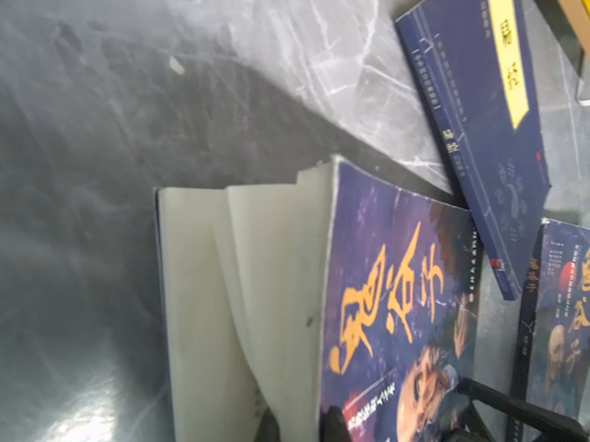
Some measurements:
Does a forward move of 30 centimetres leave the gripper's fingertips short of the dark paperback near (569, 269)? Answer: no
In which horizontal direction in the image should the gripper be moved to increase its clearance from the dark paperback? Answer: left
For the navy book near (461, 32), the stationary target, which direction must the dark paperback be moved horizontally in the image? Answer: left
For the dark paperback to reach the navy book, which vertical direction in the image does it need to move? Answer: up
